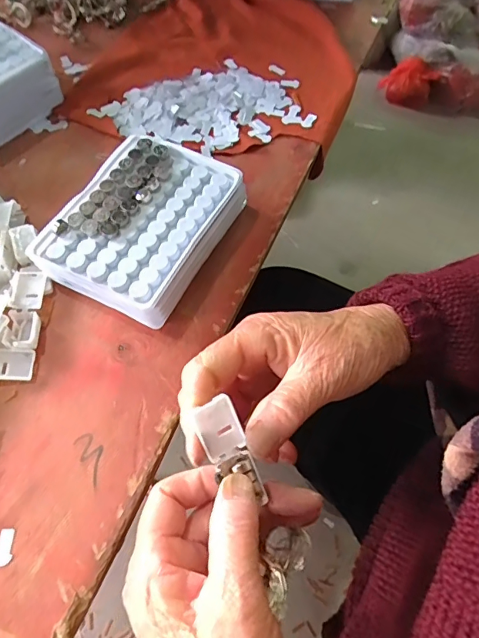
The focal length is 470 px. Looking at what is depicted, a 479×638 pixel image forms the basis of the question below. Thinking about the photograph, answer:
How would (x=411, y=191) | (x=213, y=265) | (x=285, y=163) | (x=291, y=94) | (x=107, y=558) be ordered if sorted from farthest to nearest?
1. (x=411, y=191)
2. (x=291, y=94)
3. (x=285, y=163)
4. (x=213, y=265)
5. (x=107, y=558)

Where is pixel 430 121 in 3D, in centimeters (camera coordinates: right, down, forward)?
(49.1, -50.7, 119.9)

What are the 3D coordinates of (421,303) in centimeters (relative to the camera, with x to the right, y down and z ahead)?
(10.3, -0.9, 26.4)

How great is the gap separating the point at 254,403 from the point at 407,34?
1.292 meters

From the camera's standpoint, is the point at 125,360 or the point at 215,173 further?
the point at 215,173

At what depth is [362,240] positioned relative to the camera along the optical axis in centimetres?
111.6

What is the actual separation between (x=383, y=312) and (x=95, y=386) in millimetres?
180

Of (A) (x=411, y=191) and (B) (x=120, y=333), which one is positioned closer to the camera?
(B) (x=120, y=333)

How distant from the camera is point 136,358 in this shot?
0.301m

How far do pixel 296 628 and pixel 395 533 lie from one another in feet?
1.611

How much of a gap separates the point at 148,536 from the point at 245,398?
0.318 ft

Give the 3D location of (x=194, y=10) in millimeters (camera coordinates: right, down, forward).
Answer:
(-47, -321, 484)

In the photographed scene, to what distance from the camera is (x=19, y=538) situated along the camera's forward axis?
250 millimetres

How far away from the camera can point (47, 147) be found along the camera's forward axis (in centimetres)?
39.2

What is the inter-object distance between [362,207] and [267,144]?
765 millimetres

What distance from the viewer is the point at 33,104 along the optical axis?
1.298ft

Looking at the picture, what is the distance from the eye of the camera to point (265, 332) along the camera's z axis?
24.4 centimetres

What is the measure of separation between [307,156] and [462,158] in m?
0.994

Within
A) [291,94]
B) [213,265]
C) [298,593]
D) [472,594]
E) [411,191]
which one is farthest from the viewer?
[411,191]

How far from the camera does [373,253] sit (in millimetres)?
1118

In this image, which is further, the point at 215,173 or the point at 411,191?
the point at 411,191

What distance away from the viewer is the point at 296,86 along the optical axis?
437mm

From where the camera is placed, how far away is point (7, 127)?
15.16 inches
